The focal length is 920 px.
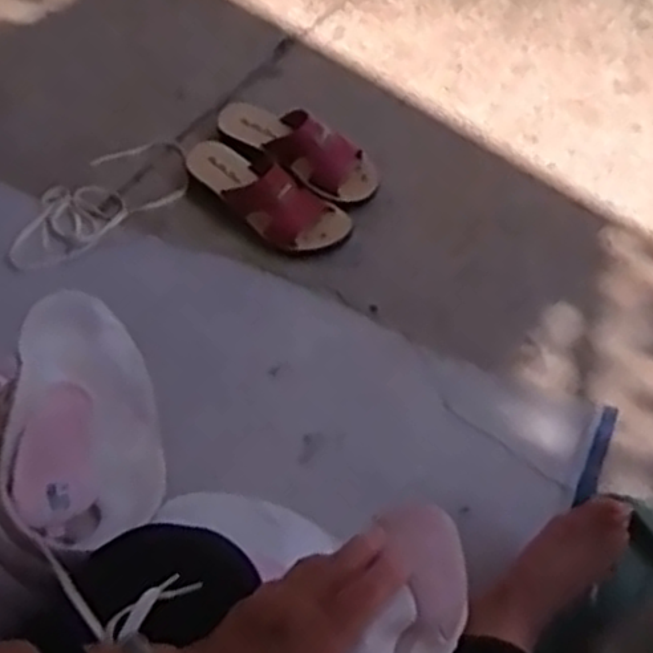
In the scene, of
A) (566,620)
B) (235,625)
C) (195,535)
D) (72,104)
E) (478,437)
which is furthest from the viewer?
(72,104)

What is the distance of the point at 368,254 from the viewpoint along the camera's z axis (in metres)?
1.133

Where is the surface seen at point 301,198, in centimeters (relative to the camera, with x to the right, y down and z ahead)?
(-3.0, -15.4, 110.6)

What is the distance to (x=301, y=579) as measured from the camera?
517 millimetres

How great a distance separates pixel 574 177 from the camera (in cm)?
122.6

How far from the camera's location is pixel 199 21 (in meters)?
1.305

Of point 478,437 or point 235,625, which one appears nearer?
point 235,625

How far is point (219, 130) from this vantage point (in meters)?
1.199

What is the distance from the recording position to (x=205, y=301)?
1089 mm

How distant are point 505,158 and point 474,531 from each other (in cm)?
50.8

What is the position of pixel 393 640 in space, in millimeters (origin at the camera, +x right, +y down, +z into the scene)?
(37, 176, 526)

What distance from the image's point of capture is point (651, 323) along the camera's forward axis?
3.679 ft

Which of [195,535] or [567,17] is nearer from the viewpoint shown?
[195,535]

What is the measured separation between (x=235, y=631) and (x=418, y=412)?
0.544m

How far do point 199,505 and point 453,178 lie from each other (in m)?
0.578

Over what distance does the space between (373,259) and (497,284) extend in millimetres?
152

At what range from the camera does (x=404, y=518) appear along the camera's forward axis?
1.891 ft

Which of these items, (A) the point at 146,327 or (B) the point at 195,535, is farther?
(A) the point at 146,327

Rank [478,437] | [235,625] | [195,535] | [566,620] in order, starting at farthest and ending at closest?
[478,437] → [566,620] → [195,535] → [235,625]

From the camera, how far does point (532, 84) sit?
1315 millimetres

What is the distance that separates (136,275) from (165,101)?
31.1 centimetres

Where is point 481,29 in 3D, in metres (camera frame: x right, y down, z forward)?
(0.228, -0.437, 1.367)

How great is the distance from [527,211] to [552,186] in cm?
5.7
